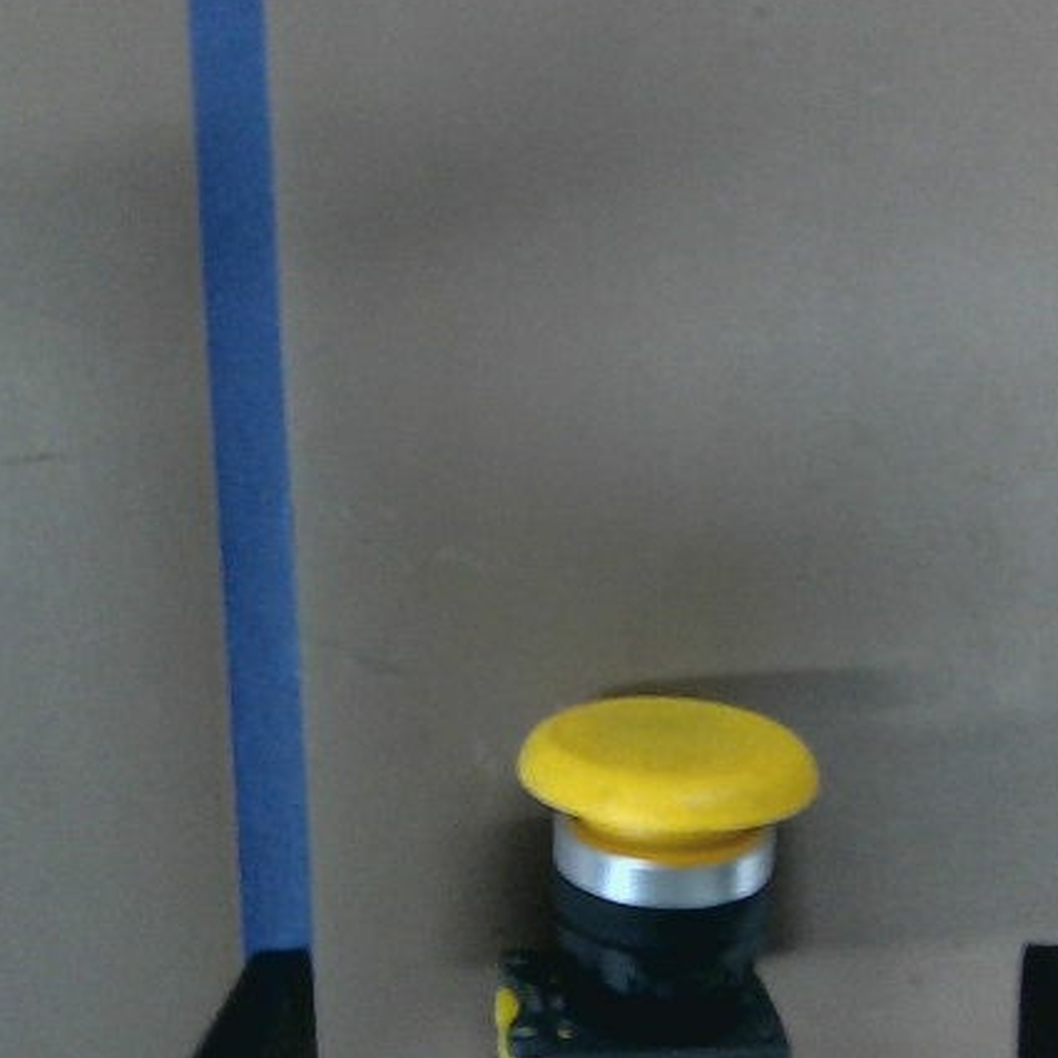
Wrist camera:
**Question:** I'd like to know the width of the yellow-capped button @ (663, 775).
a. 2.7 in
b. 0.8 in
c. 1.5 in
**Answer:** c

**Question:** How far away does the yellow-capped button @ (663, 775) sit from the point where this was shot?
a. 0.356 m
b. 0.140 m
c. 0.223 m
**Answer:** b

